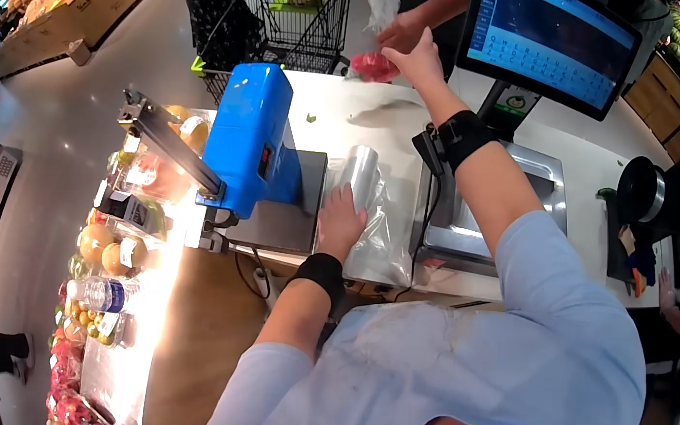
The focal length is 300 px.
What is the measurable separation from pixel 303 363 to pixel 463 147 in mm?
344

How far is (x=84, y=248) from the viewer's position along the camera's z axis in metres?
0.472

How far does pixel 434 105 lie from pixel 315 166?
35.9cm

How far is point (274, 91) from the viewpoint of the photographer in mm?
430

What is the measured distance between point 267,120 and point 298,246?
307mm

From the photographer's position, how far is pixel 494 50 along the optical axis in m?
0.440

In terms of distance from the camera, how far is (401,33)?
2.044 ft

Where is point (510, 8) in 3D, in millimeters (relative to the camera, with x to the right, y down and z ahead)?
(1003, -1146, 1216)

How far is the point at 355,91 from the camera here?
0.822 meters

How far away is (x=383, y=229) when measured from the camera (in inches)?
27.26

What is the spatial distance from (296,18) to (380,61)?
3.537ft

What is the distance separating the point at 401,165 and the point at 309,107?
315mm

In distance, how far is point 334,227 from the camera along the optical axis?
1.934 feet

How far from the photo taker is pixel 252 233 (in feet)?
2.168

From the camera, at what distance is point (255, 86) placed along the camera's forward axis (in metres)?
0.404

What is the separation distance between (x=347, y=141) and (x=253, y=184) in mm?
470

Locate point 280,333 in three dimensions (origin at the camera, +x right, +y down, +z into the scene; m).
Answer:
(-0.075, 0.157, 0.361)

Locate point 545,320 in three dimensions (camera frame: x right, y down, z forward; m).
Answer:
(0.183, 0.098, 0.209)
